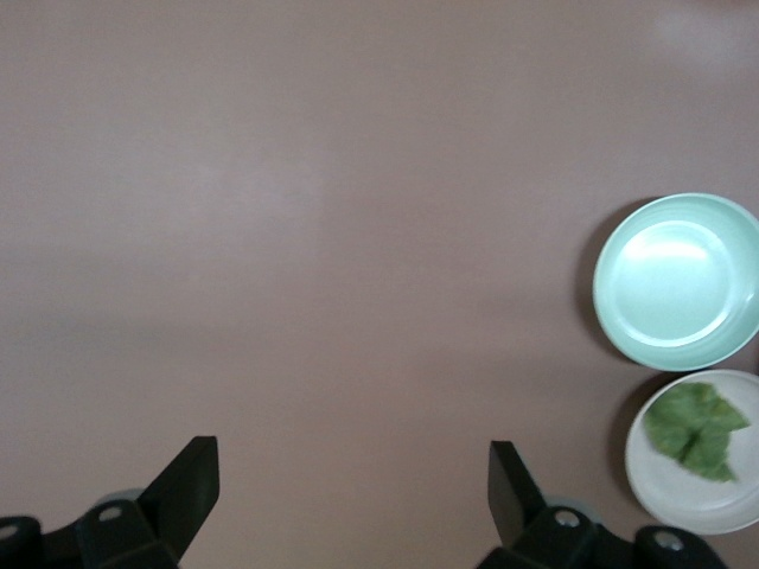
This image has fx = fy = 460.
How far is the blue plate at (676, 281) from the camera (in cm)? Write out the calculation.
Real size ≈ 19.8 cm
Edge pixels: (675, 195), (675, 370)
Size in the image = 370 − 195 = 175 px
Distance from the camera = focal length × real size ÷ size in the image = 460 × 19.8 ÷ 175 = 52.0 cm
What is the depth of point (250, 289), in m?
0.547
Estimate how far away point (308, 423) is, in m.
0.562
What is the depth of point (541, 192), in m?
0.524
